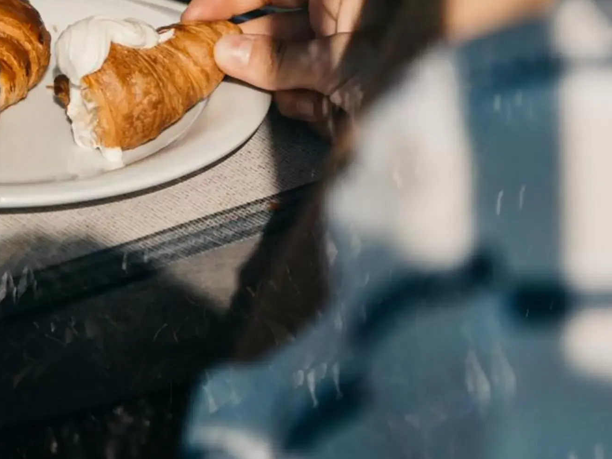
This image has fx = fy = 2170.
How wide is the croissant with whipped cream located at (133, 77), for grasping purposes?
5.4 centimeters
What's the physical length of the croissant with whipped cream located at (133, 77)?
8.3 centimeters
the depth at the croissant with whipped cream located at (133, 77)?
91.3 centimeters
